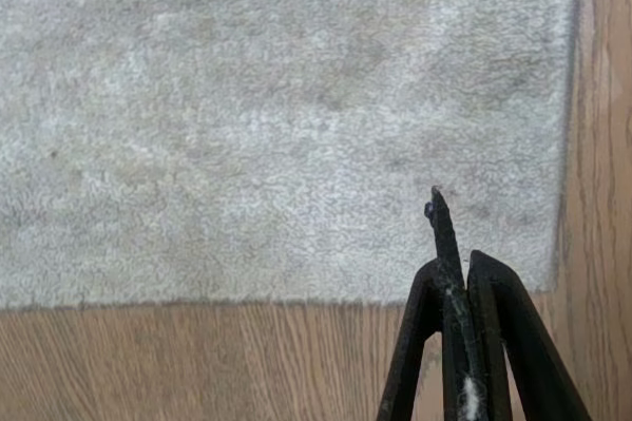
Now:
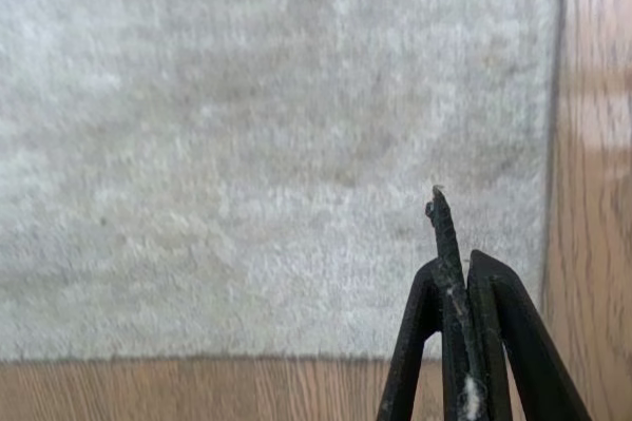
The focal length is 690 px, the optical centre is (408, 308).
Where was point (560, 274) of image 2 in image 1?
[579, 206]
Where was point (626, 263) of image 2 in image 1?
out of view
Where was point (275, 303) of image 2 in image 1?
[257, 244]
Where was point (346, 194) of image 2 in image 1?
[332, 118]
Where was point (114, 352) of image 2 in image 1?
[82, 300]
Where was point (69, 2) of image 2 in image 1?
out of view
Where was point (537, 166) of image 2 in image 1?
[555, 81]
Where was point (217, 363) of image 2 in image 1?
[197, 309]
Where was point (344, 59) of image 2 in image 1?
out of view
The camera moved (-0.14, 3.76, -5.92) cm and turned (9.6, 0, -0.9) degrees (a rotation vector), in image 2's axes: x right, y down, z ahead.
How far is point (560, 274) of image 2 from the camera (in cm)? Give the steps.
In image 1: (579, 206)
Lens distortion: small
Corrected for the turn = (579, 206) rotated by (-9.6, 0, 0.9) degrees = (578, 325)
Parallax in y = 325 - 274 = 51 px
Pixels from centre = 325 - 308 = 17 px
Depth = (focal length * move down - pixels from centre * move ahead) / parallax = (690 * 3.76 - 17 * (-5.92)) / 51 = (2594.4 - (-100.64)) / 51 = 2695.04 / 51 = 52.8 cm
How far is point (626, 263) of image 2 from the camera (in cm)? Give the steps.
In image 1: out of view, so can't triangulate
Depth ~ 52.7 cm
